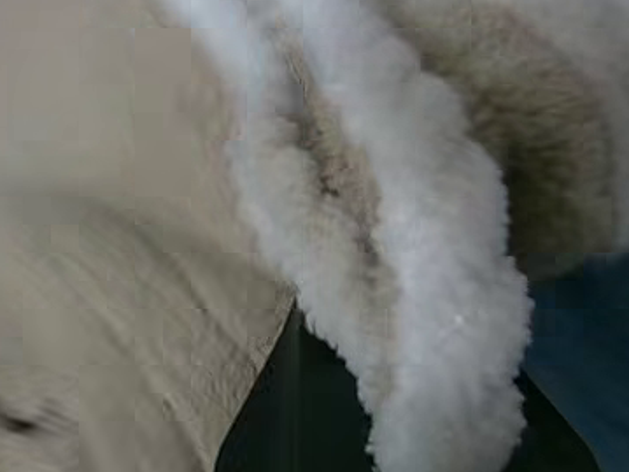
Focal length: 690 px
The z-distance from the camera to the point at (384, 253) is 3 inches.
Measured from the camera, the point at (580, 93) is 3 inches away.
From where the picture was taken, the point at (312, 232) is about 3 inches away.
